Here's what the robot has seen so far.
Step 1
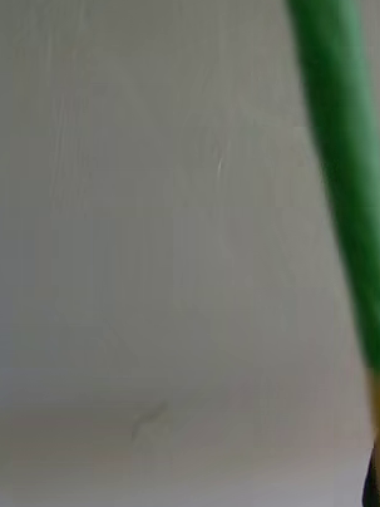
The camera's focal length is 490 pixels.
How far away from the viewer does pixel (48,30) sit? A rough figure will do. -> 8cm.
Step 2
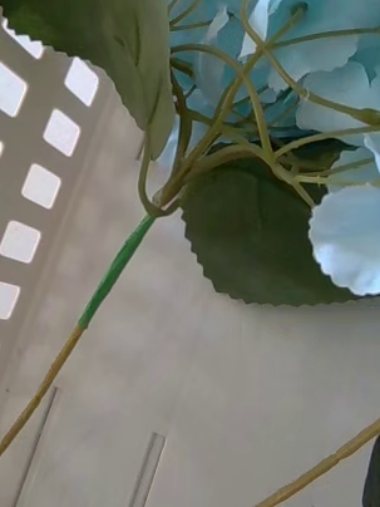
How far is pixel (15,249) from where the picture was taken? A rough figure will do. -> 20cm.
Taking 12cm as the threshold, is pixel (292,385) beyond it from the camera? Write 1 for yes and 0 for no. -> 1
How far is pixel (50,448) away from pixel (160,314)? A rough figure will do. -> 7cm.
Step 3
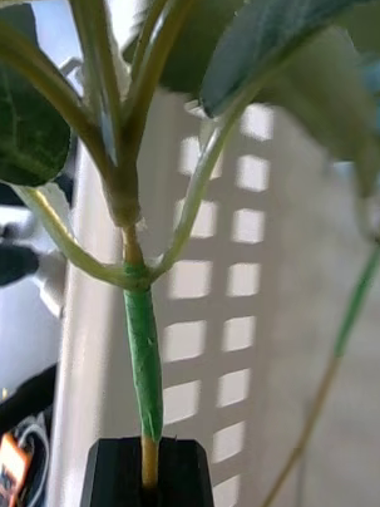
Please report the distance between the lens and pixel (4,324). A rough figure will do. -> 151cm.
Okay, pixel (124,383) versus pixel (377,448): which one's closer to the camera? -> Pixel (124,383).
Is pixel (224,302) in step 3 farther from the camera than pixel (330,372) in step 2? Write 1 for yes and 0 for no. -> 1
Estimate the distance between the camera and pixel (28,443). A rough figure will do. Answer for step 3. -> 109cm.
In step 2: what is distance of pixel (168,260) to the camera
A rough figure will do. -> 21cm.
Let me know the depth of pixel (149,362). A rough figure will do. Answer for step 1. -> 12cm.
